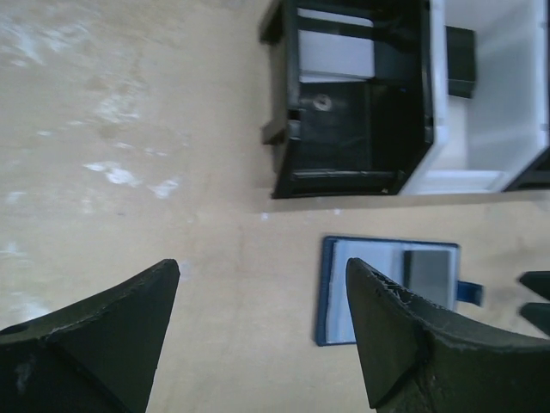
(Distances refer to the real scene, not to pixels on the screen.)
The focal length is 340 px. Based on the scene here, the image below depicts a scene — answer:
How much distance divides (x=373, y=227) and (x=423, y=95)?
5.19 inches

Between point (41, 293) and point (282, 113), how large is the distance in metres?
0.227

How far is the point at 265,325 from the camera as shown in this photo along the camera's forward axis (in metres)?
0.303

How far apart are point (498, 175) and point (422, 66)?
0.471ft

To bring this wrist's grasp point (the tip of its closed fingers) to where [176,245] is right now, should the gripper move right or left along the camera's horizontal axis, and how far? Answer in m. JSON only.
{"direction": "left", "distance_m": 0.078}

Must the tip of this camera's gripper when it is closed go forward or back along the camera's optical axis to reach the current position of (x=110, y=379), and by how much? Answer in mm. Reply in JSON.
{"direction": "back", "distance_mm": 62}

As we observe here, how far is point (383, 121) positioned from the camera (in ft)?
1.015

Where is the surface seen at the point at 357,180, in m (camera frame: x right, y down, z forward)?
(0.065, -0.025, 0.281)

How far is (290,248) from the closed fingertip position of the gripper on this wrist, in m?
0.161

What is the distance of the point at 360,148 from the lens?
32.5cm

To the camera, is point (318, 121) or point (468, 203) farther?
point (468, 203)

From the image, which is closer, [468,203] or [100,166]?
[100,166]

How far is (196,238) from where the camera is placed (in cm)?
28.4

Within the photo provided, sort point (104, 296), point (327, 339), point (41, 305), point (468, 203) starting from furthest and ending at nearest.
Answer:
point (468, 203) → point (327, 339) → point (41, 305) → point (104, 296)

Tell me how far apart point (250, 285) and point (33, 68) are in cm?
24.0

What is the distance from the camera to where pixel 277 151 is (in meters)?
0.297

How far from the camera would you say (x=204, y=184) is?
0.285m

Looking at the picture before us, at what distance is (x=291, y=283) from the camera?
1.014 feet

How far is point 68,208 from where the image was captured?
25.6cm

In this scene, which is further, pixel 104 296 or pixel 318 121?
pixel 318 121

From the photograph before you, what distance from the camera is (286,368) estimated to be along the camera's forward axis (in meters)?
0.309

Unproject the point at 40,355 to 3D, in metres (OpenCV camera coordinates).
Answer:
(-0.044, 0.027, 0.061)

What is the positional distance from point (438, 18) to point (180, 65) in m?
0.209

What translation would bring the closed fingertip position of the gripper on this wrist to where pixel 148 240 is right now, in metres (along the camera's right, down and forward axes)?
(-0.099, 0.000, 0.124)

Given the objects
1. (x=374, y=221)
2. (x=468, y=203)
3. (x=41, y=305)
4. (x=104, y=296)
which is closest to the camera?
(x=104, y=296)

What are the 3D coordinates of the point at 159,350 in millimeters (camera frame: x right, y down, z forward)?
(-44, 52, 123)

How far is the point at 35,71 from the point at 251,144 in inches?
6.76
